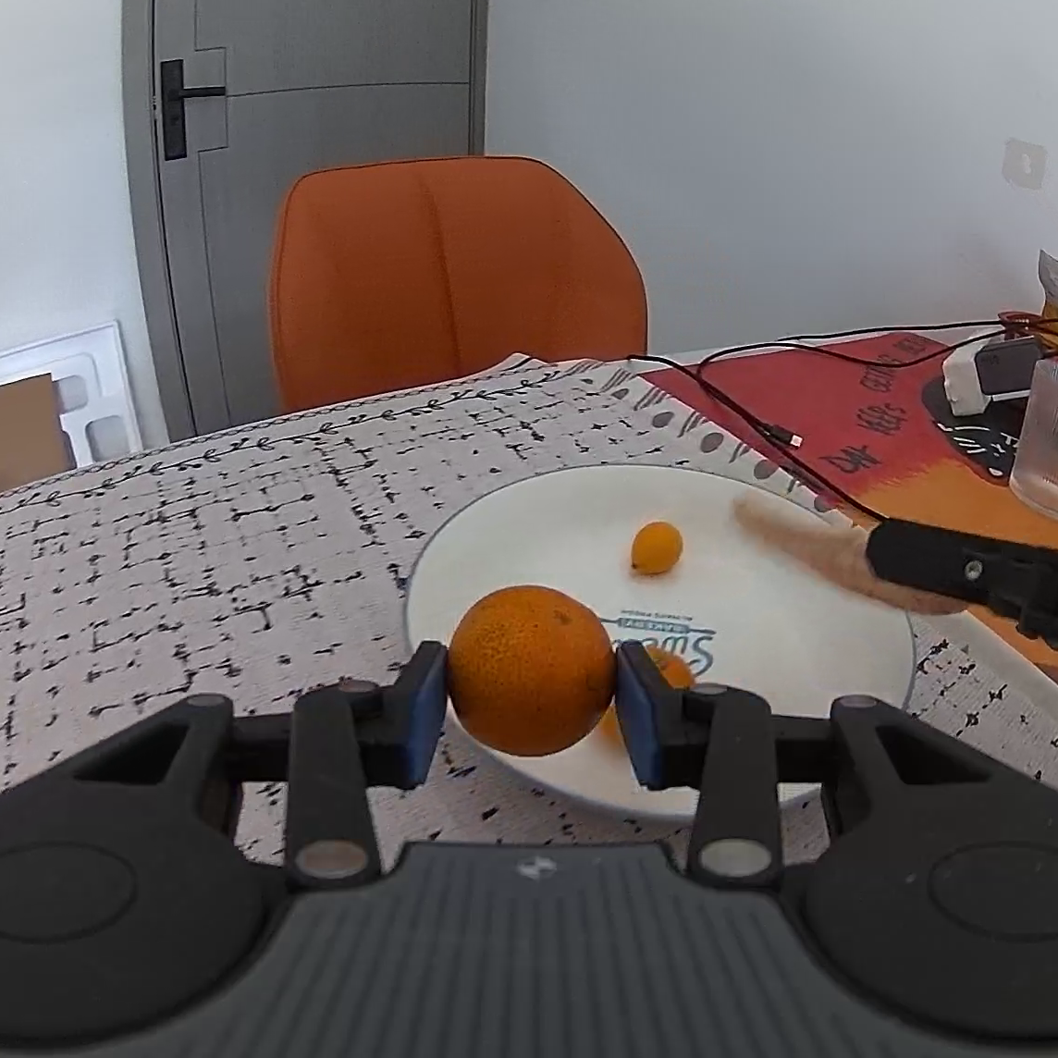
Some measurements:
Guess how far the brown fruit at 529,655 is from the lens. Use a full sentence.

The distance between the camera and the brown fruit at 529,655 comes out to 12.9cm.

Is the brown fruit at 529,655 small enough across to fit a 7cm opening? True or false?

true

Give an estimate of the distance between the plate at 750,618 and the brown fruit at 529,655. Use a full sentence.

Between the plate at 750,618 and the brown fruit at 529,655, the distance is 19.9cm.

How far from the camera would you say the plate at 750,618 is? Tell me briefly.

From the lens, the plate at 750,618 is about 30.0cm away.

